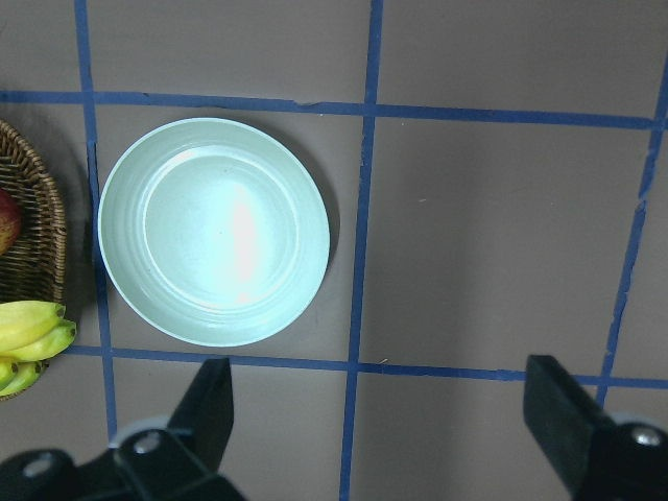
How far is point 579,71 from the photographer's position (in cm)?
39.1

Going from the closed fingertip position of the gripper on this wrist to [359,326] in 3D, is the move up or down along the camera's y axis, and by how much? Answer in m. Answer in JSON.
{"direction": "down", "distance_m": 0.033}

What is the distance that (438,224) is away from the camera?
0.426m

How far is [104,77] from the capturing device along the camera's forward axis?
1.331ft

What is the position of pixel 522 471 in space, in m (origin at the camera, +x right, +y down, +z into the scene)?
(0.180, 0.222, 0.487)

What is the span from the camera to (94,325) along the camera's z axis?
46.1cm

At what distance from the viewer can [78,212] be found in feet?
1.426

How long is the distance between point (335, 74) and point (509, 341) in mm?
284

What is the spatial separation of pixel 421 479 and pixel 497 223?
270mm

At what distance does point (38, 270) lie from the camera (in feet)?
1.429

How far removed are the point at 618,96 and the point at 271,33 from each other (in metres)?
0.285

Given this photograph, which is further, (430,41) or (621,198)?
(621,198)

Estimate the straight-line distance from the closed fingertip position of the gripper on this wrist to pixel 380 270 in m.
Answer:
0.281

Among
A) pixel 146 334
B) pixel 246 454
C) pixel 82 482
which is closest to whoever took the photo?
pixel 82 482

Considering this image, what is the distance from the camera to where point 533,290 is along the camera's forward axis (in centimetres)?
43.8

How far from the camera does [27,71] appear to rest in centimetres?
40.7

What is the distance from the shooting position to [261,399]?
47.6 centimetres

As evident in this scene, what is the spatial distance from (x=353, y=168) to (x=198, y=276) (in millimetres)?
167

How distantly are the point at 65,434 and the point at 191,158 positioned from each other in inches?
12.54

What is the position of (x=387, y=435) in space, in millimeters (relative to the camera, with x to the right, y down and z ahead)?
(44, 184, 482)

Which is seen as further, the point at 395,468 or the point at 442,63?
the point at 395,468

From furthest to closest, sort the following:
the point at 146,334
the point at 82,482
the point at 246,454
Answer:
the point at 246,454, the point at 146,334, the point at 82,482

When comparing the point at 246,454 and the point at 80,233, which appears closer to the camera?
the point at 80,233

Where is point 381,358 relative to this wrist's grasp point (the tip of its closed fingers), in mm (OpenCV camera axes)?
(25, 65, 301)

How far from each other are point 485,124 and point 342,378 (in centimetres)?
26.3

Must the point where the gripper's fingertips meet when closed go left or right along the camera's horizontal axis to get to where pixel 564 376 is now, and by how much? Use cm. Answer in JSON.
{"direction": "right", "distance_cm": 4.7}

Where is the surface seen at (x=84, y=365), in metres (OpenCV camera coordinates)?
(-0.251, 0.114, 0.473)
